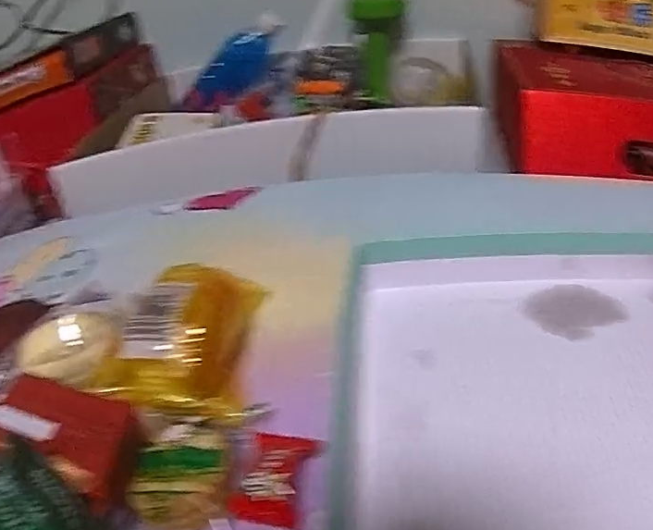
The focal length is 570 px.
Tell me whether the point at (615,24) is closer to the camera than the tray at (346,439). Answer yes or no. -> No.
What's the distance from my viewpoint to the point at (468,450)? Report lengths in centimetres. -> 21.3 cm.
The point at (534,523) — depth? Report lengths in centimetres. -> 18.0 cm.
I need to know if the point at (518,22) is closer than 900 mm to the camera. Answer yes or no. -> Yes.
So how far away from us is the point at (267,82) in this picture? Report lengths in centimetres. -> 69.8 cm.
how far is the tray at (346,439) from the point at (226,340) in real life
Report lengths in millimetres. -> 81 mm.
